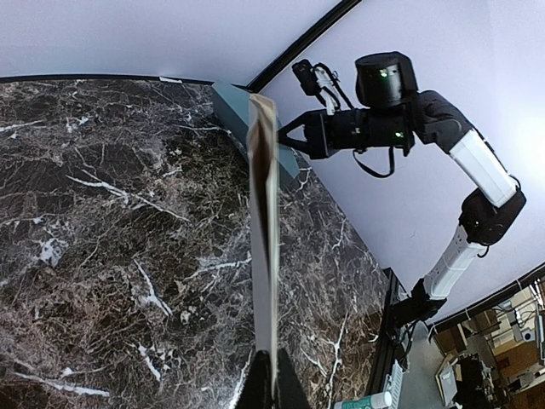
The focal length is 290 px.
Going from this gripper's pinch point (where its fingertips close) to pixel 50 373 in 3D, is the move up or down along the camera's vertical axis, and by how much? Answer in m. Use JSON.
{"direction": "down", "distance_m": 0.083}

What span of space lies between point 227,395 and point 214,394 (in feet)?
0.060

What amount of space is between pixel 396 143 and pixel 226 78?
553 mm

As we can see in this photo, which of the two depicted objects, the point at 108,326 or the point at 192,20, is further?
the point at 192,20

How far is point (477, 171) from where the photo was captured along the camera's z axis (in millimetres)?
357

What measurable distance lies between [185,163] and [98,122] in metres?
0.149

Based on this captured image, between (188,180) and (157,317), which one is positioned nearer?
(157,317)

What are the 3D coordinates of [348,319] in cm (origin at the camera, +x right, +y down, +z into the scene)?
(16.4, 22.4, 53.2)

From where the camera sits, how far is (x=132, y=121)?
39.8cm

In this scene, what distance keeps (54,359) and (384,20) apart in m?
0.976

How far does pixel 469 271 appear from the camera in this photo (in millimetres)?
750

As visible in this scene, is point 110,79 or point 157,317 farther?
point 110,79

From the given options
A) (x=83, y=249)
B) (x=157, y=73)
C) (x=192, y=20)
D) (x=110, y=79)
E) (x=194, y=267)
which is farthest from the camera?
(x=157, y=73)

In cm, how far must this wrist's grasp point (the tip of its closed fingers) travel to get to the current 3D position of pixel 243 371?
25.8

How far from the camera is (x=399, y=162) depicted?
775 mm

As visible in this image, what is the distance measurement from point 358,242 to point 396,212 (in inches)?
6.37

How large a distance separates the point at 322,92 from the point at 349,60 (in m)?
0.489

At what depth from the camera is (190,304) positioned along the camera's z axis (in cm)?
31.2

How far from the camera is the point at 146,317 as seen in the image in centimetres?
26.5

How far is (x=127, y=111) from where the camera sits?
0.402 metres

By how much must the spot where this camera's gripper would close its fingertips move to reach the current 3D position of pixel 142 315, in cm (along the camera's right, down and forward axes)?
(-12.6, 5.7, 17.1)

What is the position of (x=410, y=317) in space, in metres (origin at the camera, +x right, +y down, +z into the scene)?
(0.358, 0.276, 0.628)

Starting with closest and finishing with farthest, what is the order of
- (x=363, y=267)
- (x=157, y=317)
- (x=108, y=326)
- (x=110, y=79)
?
(x=108, y=326)
(x=157, y=317)
(x=110, y=79)
(x=363, y=267)

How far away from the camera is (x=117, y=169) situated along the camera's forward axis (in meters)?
0.336

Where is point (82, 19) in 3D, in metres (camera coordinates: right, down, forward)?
(-0.255, -0.259, 0.293)

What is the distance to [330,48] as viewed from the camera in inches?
30.39

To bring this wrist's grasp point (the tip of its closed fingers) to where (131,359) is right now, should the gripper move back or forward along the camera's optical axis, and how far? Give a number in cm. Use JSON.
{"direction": "forward", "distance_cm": 13.6}
